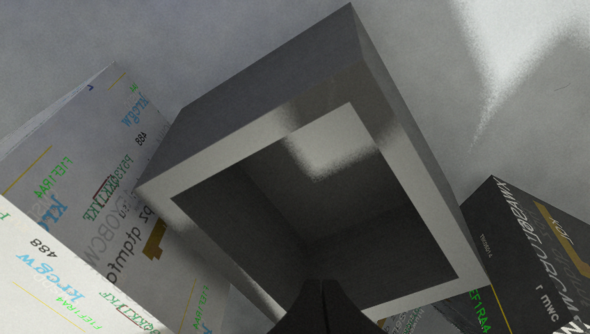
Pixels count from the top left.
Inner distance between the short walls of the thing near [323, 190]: 82 mm
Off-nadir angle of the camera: 35°
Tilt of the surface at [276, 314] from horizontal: 0°
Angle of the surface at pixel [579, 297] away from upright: 0°
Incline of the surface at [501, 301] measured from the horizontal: 90°
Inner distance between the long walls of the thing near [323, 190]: 66 mm
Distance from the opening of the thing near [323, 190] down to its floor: 49 mm
